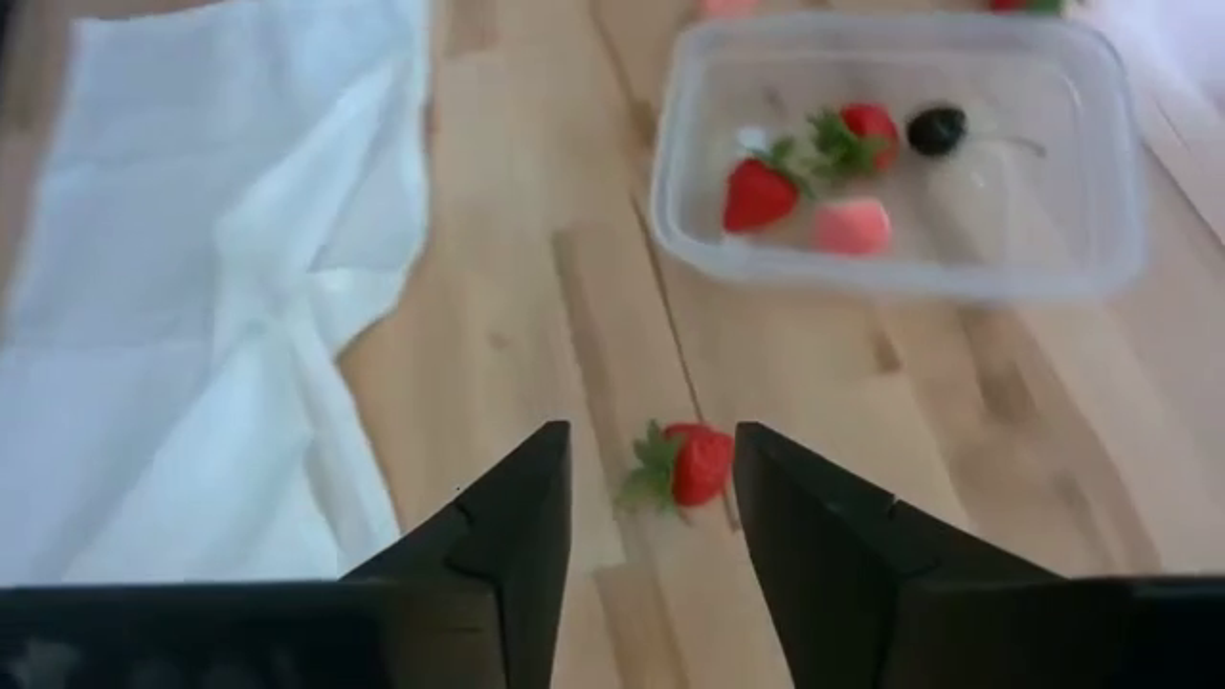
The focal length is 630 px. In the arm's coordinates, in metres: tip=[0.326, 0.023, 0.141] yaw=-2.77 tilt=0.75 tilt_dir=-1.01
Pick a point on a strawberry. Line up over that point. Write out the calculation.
Strawberry: pixel (691, 462)
Where the gripper would land: (699, 528)
Gap right in the picture ≈ -0.001 m
Gap up in the picture ≈ 0.021 m
Picture right, in the arm's axes = (cos(yaw), sin(yaw)) = (cos(-2.77), sin(-2.77)) = (-0.932, -0.363)
Picture up, in the arm's axes = (-sin(yaw), cos(yaw)) = (0.363, -0.932)
Move = gap right · picture right + gap up · picture up = -0.001 · (-0.932, -0.363) + 0.021 · (0.363, -0.932) = (0.009, -0.019) m
New position = tip + move = (0.326, 0.023) + (0.009, -0.019) = (0.335, 0.004) m
Length of the move = √(0.009² + (-0.019)²) = 0.021 m
Lined up already (within 0.02 m)? 0.021 ≥ 0.02, so no
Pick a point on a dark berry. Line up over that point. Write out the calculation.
Dark berry: pixel (936, 131)
Where the gripper would land: (699, 528)
Gap right in the picture ≈ 0.111 m
Gap up in the picture ≈ 0.165 m
Picture right, in the arm's axes = (cos(yaw), sin(yaw)) = (cos(-2.77), sin(-2.77)) = (-0.932, -0.363)
Picture up, in the arm's axes = (-sin(yaw), cos(yaw)) = (0.363, -0.932)
Move = gap right · picture right + gap up · picture up = 0.111 · (-0.932, -0.363) + 0.165 · (0.363, -0.932) = (-0.044, -0.194) m
New position = tip + move = (0.326, 0.023) + (-0.044, -0.194) = (0.282, -0.171) m
Length of the move = √((-0.044)² + (-0.194)²) = 0.199 m
Lined up already (within 0.02 m)? 0.199 ≥ 0.02, so no
